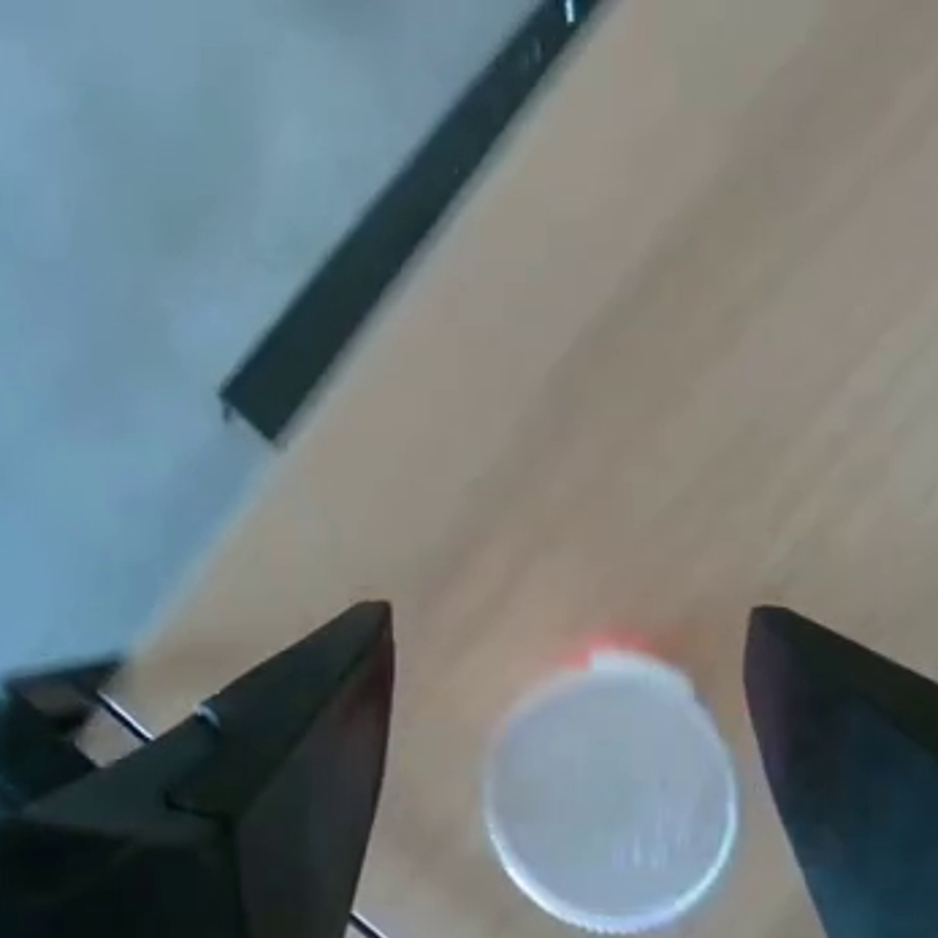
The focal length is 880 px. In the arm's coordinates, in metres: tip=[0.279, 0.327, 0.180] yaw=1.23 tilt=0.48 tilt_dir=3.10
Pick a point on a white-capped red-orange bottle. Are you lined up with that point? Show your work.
White-capped red-orange bottle: at (614, 795)
Spot straight below the gripper: (588, 648)
Gap right in the image ≈ 0.005 m
Gap up in the image ≈ -0.013 m
Image right, in the arm's axes = (cos(yaw), sin(yaw)) = (cos(1.23), sin(1.23)) = (0.334, 0.942)
Image up, in the arm's axes = (-sin(yaw), cos(yaw)) = (-0.942, 0.334)
Move = gap right · image right + gap up · image up = 0.005 · (0.334, 0.942) + (-0.013) · (-0.942, 0.334) = (0.014, 0.000) m
New position = tip + move = (0.279, 0.327) + (0.014, 0.000) = (0.293, 0.327) m
Distance to move = √(0.014² + 0.000²) = 0.014 m
Lined up (within 0.02 m)? 0.014 < 0.02, so yes
